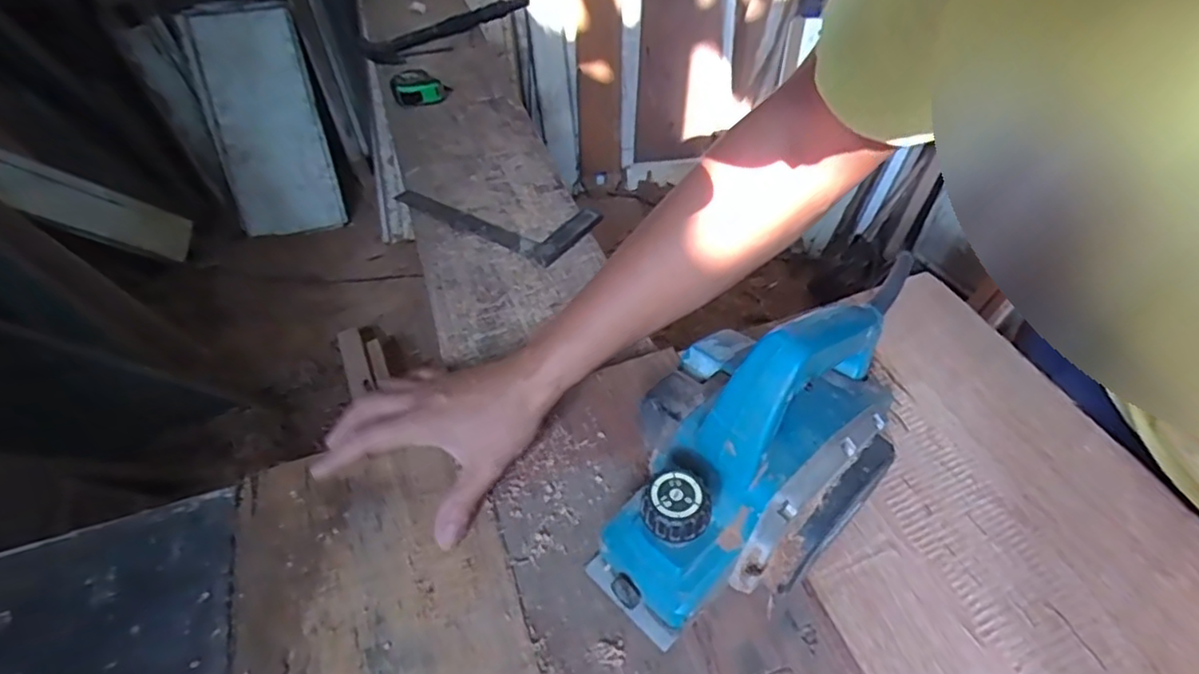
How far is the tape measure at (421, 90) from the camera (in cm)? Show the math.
Edge pixels: (393, 95), (452, 89)
Actual size ≈ 9.3 cm
Apparent size = √((452 - 393)² + (95 - 89)²) = 59 px
Focal length ≈ 630 px
Distance = focal length · actual size / apparent size = 630 · 9.3 / 59 = 99.3 cm
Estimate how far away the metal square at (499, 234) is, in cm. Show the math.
Edge pixels: (396, 199), (602, 218)
Actual size ≈ 25.7 cm
Apparent size = √((602 - 396)² + (218 - 199)²) = 207 px
Distance = focal length · actual size / apparent size = 630 · 25.7 / 207 = 78.2 cm
